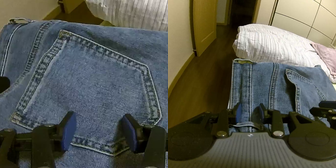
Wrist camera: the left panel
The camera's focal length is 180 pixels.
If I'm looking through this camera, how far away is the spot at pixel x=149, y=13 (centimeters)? 40.0
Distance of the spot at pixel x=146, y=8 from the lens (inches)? 15.7
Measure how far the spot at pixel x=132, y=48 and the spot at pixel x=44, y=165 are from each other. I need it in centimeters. 14.1
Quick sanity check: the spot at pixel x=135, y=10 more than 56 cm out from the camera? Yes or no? no
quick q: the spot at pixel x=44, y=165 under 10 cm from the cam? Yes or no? yes
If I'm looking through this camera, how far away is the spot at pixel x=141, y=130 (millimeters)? 101
